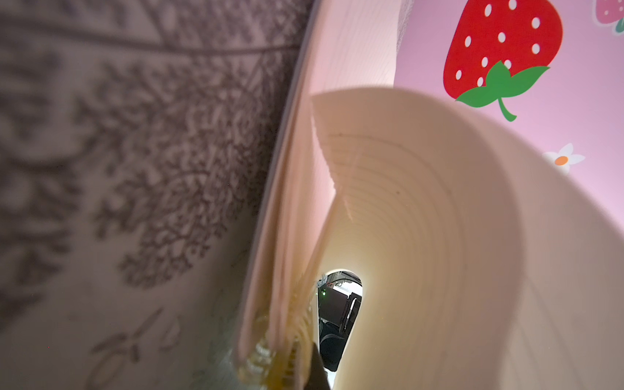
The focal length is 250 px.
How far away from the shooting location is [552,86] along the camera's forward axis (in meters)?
0.440

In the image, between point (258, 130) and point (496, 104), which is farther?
point (496, 104)

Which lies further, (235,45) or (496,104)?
(496,104)

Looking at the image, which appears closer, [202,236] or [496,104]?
[202,236]

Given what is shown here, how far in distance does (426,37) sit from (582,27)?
21.6 cm

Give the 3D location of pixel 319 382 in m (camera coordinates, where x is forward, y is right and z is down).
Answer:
(0.068, 0.002, 0.051)

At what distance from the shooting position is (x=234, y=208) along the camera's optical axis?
52 mm

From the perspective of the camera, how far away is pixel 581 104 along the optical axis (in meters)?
0.438

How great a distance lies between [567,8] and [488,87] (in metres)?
0.124

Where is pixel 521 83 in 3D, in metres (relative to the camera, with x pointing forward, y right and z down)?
(0.453, 0.369, -0.182)

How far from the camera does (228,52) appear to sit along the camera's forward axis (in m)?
0.038

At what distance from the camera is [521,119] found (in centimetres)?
47.7

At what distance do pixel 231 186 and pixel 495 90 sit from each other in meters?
0.578

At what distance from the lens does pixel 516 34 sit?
1.399 feet

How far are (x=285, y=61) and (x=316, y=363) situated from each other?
0.081 meters

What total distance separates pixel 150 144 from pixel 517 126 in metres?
0.622

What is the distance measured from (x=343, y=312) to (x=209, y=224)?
513mm

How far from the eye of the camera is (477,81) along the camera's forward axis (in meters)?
0.474

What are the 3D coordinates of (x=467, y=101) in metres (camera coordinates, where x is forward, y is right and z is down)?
(0.495, 0.302, -0.168)

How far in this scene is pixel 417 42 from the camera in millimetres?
478

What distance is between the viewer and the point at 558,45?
0.416m
